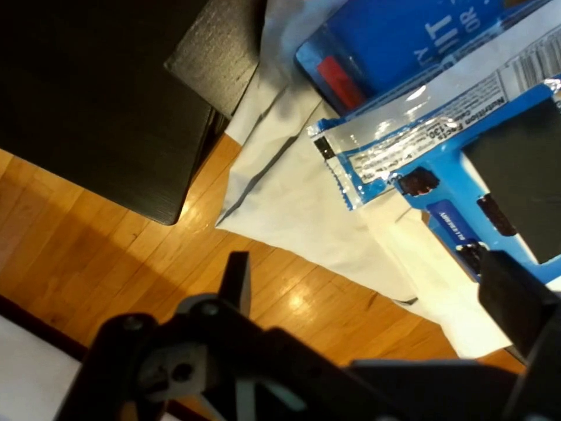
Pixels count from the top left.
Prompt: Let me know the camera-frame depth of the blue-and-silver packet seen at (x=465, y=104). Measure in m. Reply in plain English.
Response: The scene depth at the blue-and-silver packet seen at (x=465, y=104) is 0.197 m.

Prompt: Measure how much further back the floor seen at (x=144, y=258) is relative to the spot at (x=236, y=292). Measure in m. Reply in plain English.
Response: In this image, the floor seen at (x=144, y=258) is behind the spot at (x=236, y=292) by roughly 1.128 m.

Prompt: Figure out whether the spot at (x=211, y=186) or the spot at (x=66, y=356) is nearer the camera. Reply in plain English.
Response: Of the spot at (x=66, y=356) and the spot at (x=211, y=186), the camera is closer to the spot at (x=211, y=186).

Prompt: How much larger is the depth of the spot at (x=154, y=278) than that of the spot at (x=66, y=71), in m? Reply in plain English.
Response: With the spot at (x=66, y=71) set to zero depth, the spot at (x=154, y=278) sits at 0.701 m.

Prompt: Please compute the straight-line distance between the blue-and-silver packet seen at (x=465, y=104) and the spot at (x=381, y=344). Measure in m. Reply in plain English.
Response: The vector from the blue-and-silver packet seen at (x=465, y=104) to the spot at (x=381, y=344) has a length of 1.328 m.

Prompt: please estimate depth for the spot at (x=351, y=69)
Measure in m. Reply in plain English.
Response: The estimated depth of the spot at (x=351, y=69) from the camera is 0.207 m.

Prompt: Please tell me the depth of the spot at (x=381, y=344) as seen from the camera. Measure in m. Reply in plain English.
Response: From the lens, the spot at (x=381, y=344) is about 1.406 m away.

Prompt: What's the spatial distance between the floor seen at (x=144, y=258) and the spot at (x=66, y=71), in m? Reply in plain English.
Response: The segment joining the floor seen at (x=144, y=258) and the spot at (x=66, y=71) has a length of 0.748 m.

